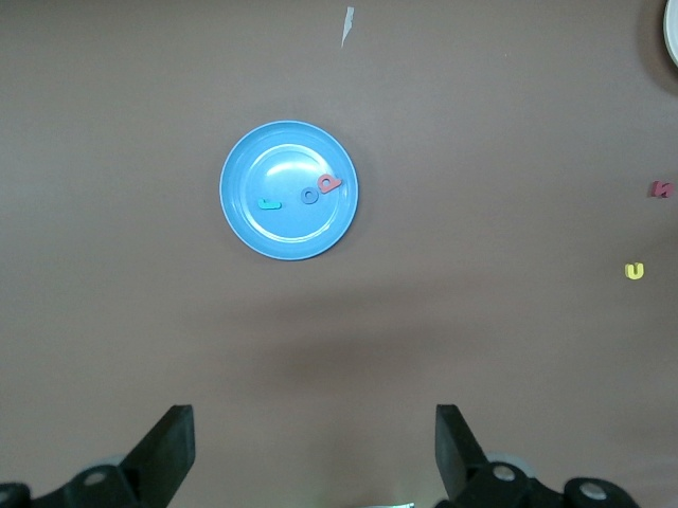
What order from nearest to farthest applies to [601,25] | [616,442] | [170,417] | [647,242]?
[170,417], [601,25], [647,242], [616,442]

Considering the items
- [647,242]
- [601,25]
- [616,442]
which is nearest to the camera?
[601,25]

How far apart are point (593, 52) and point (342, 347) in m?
0.57

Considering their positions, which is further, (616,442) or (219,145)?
(616,442)

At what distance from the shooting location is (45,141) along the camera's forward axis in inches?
23.62

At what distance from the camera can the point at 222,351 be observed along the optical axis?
2.122ft

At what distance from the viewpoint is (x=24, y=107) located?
1.946ft

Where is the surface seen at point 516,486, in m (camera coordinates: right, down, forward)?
(0.042, 0.055, 0.099)

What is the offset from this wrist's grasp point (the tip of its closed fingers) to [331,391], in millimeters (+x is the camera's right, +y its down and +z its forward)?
(-8, 150, 492)

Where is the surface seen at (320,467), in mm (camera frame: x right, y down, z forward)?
(-36, 346, 676)

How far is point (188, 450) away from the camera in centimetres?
14.5

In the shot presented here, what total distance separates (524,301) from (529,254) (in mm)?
73

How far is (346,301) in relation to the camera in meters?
0.64

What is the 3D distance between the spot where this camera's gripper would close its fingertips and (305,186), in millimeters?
470

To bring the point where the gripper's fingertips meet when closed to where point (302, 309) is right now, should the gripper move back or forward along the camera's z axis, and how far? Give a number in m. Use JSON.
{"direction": "forward", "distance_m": 0.473}

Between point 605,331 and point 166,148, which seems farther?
point 605,331

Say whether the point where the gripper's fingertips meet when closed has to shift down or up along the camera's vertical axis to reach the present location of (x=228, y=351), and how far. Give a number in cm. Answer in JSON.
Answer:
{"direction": "down", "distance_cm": 8.5}

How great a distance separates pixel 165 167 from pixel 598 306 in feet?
2.28

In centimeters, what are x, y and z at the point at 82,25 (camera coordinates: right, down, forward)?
(-36.9, -33.0, 57.7)

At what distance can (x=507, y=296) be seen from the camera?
0.63 meters

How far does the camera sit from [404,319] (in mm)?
639

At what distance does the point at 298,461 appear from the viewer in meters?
0.68

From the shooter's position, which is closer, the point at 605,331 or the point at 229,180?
the point at 229,180

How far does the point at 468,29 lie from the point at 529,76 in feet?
0.36

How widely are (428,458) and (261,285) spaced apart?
0.40 metres

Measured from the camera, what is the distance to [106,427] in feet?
2.19

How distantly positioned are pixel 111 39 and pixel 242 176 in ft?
0.88
